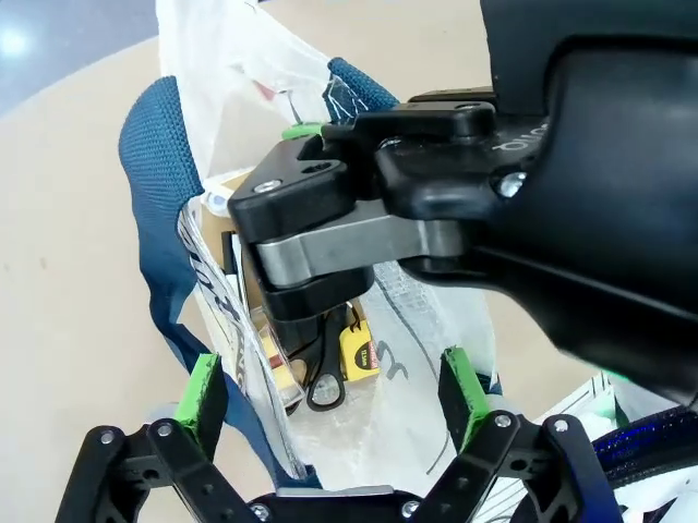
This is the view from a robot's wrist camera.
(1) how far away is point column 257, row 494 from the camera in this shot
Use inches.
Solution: The depth is 15.3 inches.
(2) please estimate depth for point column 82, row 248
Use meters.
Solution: Point column 82, row 248 sits about 0.337 meters away.
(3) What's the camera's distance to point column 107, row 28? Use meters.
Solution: 0.328 meters from the camera.
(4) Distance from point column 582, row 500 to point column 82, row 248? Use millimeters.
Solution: ~426 millimeters
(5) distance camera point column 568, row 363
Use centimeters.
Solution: Roughly 47.2 centimeters.
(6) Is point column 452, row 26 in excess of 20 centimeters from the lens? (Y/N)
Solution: Y.
